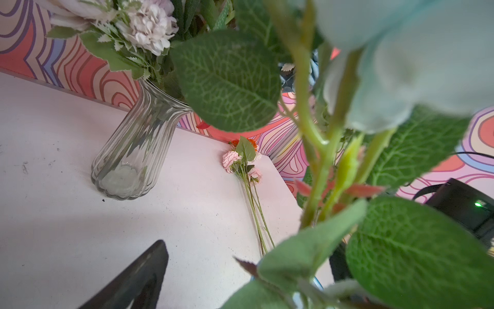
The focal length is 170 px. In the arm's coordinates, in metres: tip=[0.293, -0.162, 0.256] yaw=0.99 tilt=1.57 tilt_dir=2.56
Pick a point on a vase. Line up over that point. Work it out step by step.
Vase: at (127, 163)
Where the gripper would land: (248, 249)
Gap right in the picture ≈ -0.115 m
Gap up in the picture ≈ 0.177 m
Picture right, in the arm's axes = (cos(yaw), sin(yaw)) = (cos(0.99), sin(0.99)) = (0.549, 0.836)
Picture up, in the arm's axes = (-sin(yaw), cos(yaw)) = (-0.836, 0.549)
Move = gap right · picture right + gap up · picture up = -0.115 · (0.549, 0.836) + 0.177 · (-0.836, 0.549) = (-0.211, 0.001) m
New position = tip + move = (0.293, -0.162) + (-0.211, 0.001) = (0.082, -0.161) m
Length of the move = √((-0.211)² + 0.001²) = 0.211 m
Lined up before moving (within 0.02 m)? 0.211 ≥ 0.02, so no
